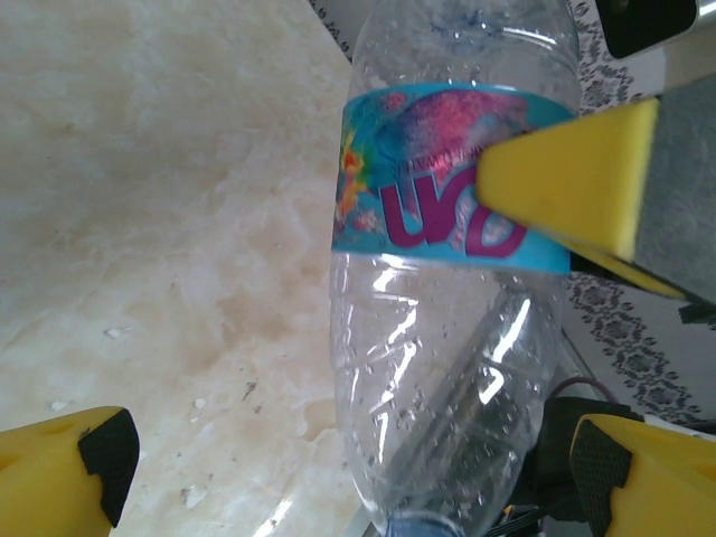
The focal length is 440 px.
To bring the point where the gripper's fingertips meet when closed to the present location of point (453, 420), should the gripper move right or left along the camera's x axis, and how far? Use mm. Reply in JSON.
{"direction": "right", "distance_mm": 30}

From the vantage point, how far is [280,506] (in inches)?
12.06

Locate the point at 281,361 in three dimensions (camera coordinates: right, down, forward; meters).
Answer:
(-0.055, 0.071, 0.350)

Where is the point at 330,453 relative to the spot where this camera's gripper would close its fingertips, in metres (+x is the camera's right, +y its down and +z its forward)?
(-0.017, 0.109, 0.252)

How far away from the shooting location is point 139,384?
11.01 inches

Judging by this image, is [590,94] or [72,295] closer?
[72,295]

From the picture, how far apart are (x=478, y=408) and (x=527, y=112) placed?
83 millimetres

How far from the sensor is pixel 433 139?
0.362 feet

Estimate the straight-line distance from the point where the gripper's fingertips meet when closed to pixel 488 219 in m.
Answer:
0.060

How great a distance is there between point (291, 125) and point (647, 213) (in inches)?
16.48

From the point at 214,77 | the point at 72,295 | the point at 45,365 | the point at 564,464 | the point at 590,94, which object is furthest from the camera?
the point at 590,94

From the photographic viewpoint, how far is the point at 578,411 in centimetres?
35.6

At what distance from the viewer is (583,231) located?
0.096 m

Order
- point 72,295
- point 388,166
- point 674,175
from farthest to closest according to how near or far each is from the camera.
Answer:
point 72,295 > point 388,166 > point 674,175

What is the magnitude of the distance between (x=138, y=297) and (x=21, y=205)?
3.54 inches

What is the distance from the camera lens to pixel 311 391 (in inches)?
14.05

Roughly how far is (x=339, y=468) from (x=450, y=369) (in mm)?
252

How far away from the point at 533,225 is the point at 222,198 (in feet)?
1.029

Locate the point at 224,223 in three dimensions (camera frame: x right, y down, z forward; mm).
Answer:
(-105, -41, 366)

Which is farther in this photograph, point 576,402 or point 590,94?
point 590,94

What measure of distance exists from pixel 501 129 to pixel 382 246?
43mm

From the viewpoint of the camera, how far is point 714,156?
9.2cm

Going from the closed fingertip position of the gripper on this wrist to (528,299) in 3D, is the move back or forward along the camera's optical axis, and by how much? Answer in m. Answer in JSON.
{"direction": "forward", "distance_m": 0.035}

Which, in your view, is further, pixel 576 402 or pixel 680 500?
pixel 576 402

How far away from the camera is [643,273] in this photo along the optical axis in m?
0.096

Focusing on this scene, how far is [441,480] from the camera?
0.423 feet

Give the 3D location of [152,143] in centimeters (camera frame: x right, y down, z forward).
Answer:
(-15.9, -10.3, 35.2)
